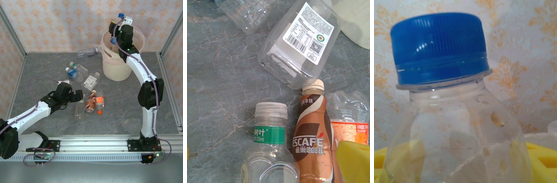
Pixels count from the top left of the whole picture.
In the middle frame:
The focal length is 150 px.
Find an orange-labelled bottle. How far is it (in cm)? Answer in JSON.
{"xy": [351, 122], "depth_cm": 20.4}
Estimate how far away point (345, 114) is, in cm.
20.7
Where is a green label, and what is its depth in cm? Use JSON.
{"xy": [269, 135], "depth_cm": 16.4}
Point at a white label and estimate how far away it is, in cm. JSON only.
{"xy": [300, 42], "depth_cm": 20.4}
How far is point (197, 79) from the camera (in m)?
0.20
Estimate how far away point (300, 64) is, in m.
0.19
